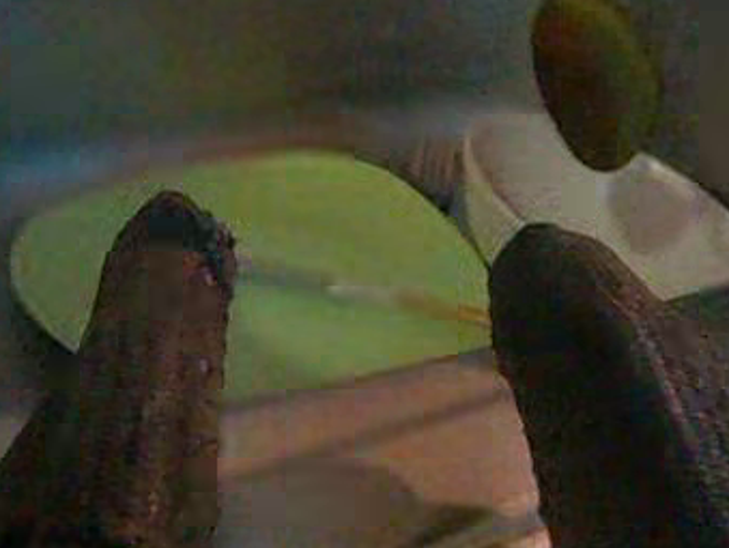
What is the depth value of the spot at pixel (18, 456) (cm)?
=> 6.7 cm
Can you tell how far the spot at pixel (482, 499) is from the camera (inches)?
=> 4.7 in
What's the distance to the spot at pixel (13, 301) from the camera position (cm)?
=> 39.1 cm
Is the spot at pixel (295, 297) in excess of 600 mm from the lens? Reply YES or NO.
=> NO
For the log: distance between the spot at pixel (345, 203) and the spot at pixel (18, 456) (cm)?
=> 42.2 cm
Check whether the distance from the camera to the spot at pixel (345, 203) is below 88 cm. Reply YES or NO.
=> YES
